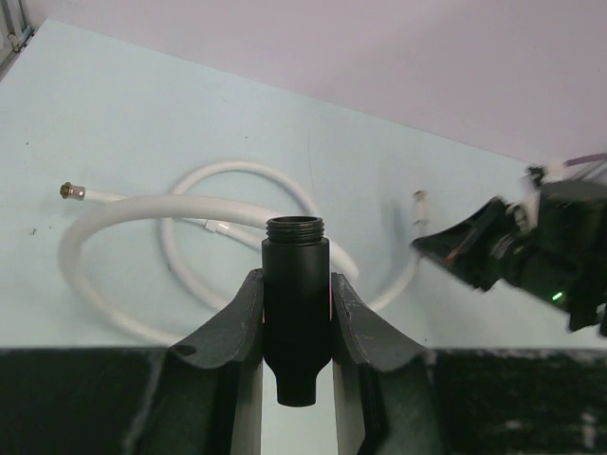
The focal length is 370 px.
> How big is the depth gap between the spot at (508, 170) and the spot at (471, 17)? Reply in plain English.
The extra depth of the spot at (508, 170) over the spot at (471, 17) is 8.8 inches.
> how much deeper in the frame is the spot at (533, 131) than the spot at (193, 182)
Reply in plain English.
The spot at (533, 131) is more remote from the camera than the spot at (193, 182) by 13.3 inches.
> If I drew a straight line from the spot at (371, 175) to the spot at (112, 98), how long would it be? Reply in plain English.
The distance of the spot at (371, 175) from the spot at (112, 98) is about 15.9 inches.
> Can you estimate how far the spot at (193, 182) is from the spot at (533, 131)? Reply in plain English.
distance from the spot at (533, 131) to the spot at (193, 182) is roughly 29.5 inches
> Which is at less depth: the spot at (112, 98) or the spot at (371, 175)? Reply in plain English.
Of the spot at (112, 98) and the spot at (371, 175), nearest the camera position is the spot at (112, 98).
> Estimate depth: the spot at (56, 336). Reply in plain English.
From the lens, the spot at (56, 336) is about 13.1 inches away.
